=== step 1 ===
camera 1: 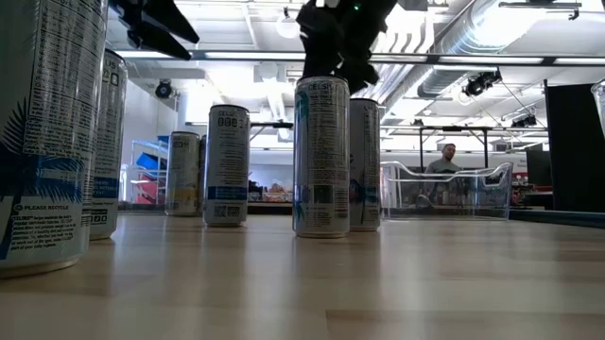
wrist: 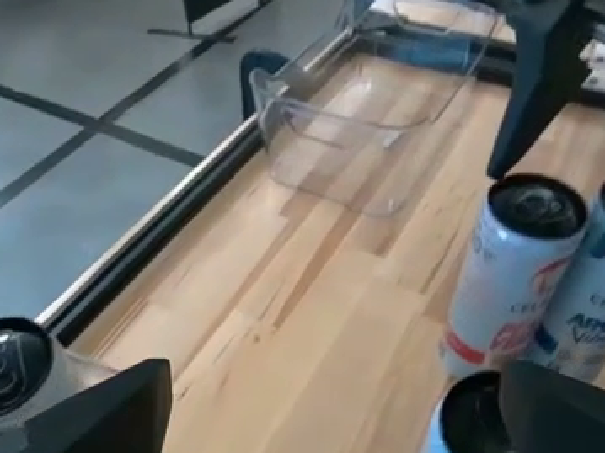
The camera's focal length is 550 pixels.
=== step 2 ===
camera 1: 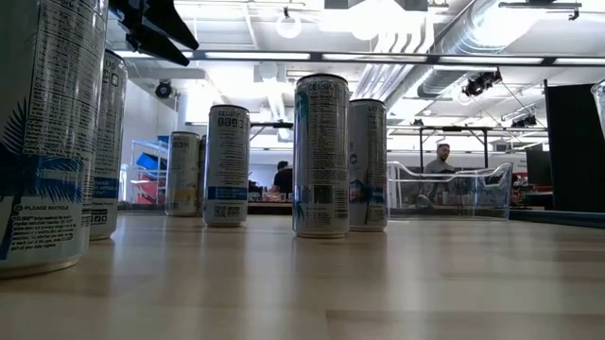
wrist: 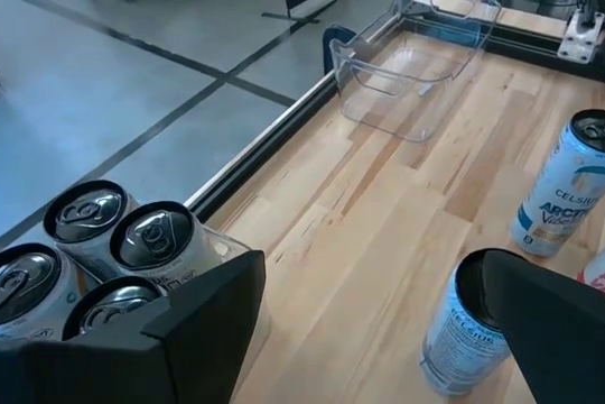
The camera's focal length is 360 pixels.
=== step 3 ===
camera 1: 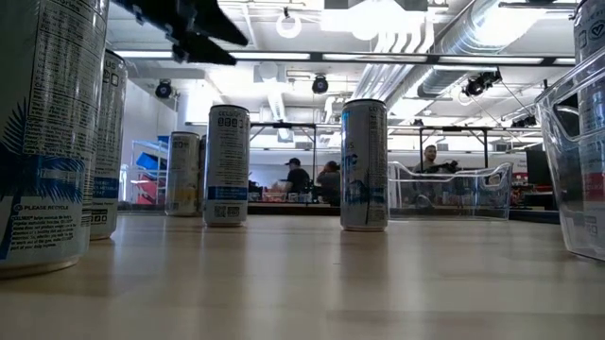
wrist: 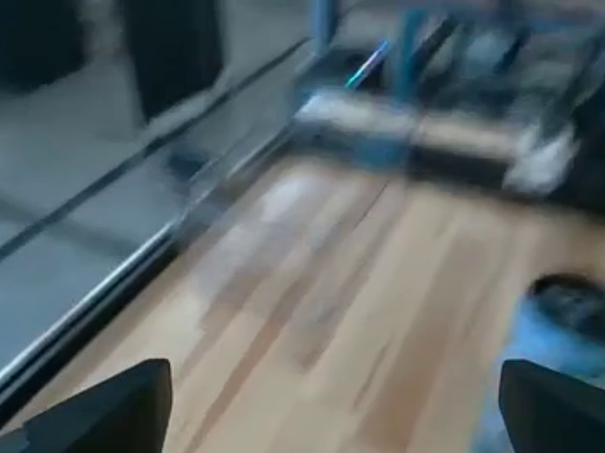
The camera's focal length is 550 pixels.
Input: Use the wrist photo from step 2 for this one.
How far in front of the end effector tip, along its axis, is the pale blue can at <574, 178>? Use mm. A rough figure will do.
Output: 199 millimetres.
